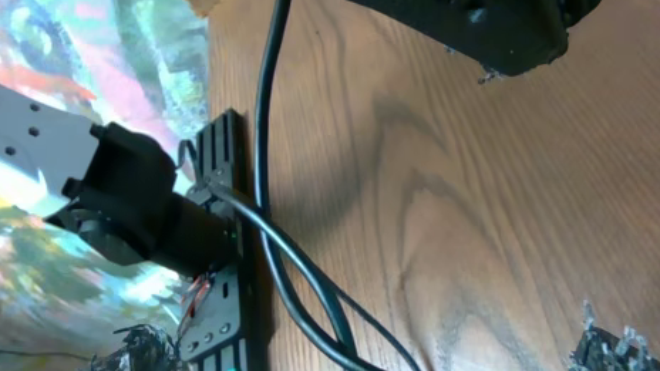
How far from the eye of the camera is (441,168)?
360 mm

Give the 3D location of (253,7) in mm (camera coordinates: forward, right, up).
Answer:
(738, -116, 276)

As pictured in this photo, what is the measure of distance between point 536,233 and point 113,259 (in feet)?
1.023

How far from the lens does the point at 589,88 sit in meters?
0.317

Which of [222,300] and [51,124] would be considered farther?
[222,300]

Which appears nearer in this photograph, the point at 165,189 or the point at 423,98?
the point at 165,189

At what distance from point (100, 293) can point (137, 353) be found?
1507 mm

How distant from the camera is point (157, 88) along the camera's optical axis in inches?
38.06

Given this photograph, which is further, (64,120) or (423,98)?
(423,98)

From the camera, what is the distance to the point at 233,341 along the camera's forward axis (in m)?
0.372

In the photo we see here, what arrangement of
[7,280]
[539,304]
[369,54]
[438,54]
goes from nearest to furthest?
1. [539,304]
2. [438,54]
3. [369,54]
4. [7,280]

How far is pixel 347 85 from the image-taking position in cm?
49.0

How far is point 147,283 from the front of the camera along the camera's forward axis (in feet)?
4.601

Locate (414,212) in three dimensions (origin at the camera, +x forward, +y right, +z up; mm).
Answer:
(355, 66, -21)

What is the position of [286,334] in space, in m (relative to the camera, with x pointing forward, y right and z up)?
(0.372, -0.035, -0.121)

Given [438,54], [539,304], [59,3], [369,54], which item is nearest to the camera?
[539,304]

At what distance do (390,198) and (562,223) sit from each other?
0.450 ft

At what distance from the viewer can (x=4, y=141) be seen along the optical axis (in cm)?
29.8

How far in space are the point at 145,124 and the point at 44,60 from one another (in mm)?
210

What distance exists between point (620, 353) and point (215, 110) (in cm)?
61.7

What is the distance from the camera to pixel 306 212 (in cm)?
43.1

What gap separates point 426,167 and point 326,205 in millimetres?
100

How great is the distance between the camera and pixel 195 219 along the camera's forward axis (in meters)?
0.406
